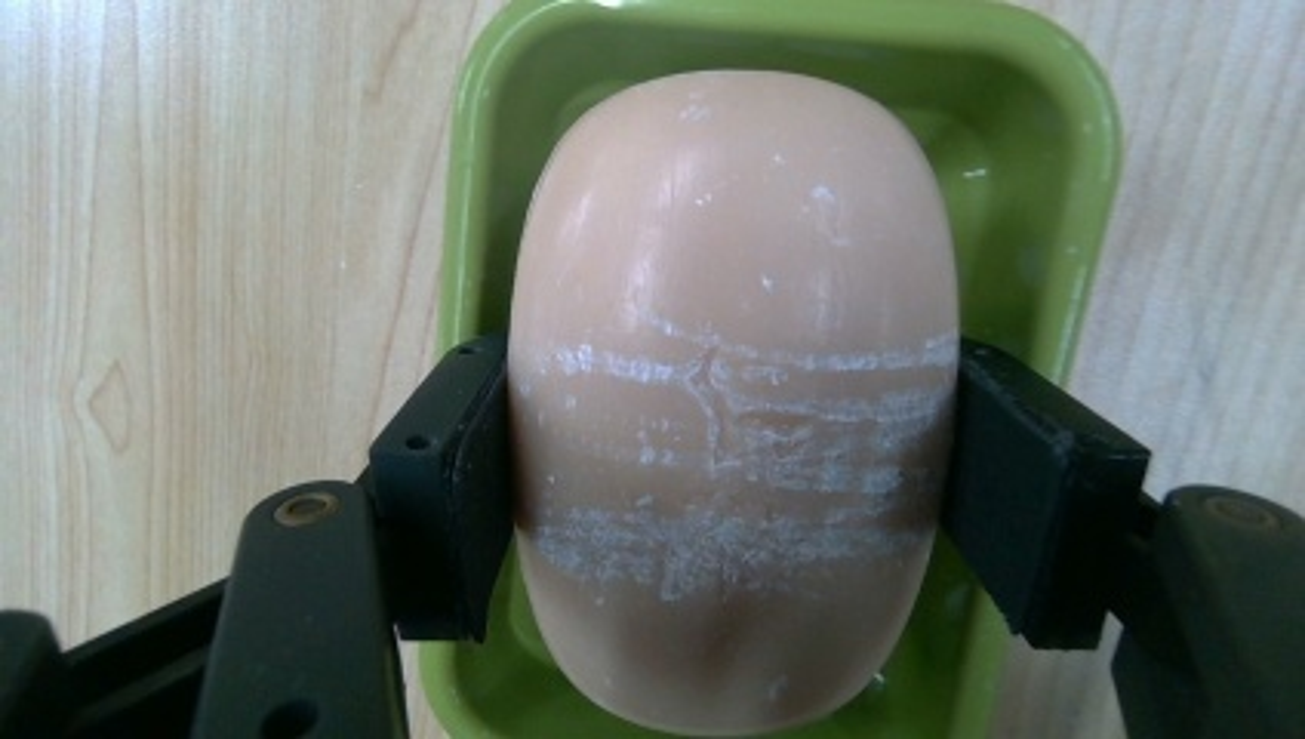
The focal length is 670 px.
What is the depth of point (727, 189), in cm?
6.8
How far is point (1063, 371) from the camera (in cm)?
9.0
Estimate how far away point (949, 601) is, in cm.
11.5
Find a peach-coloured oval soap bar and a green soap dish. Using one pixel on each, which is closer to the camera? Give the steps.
Peach-coloured oval soap bar: pixel (734, 401), depth ≈ 6.8 cm
Green soap dish: pixel (1044, 167), depth ≈ 9.1 cm
Depths: 6.8 < 9.1
Answer: peach-coloured oval soap bar
